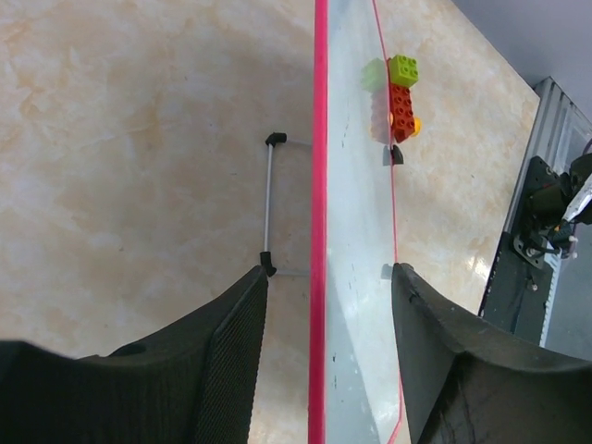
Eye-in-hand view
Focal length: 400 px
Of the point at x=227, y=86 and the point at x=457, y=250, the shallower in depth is the point at x=227, y=86.
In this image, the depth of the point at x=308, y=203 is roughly 45 cm.
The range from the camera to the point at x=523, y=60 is 75 cm.
